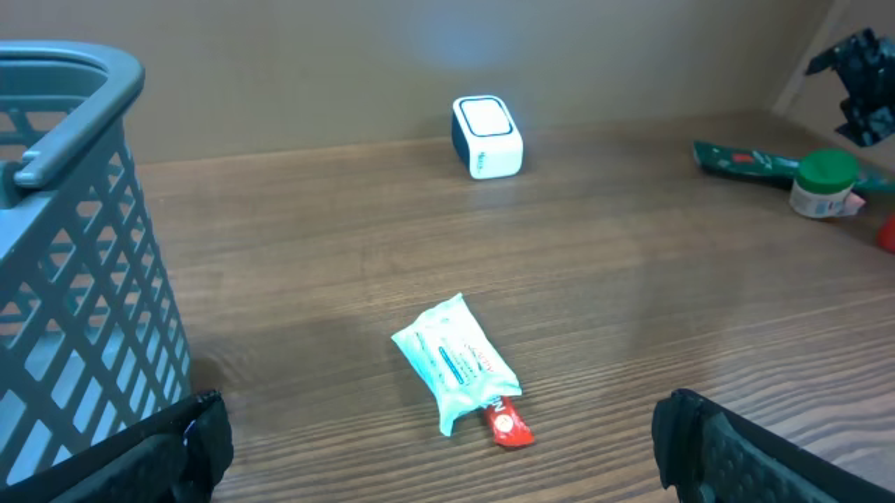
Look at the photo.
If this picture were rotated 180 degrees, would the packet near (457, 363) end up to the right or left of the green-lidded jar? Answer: right
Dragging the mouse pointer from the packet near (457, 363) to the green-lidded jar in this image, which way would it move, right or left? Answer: right
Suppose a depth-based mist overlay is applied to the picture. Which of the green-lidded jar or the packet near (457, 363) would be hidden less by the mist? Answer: the packet
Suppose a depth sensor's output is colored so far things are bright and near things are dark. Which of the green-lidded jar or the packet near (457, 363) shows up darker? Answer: the packet
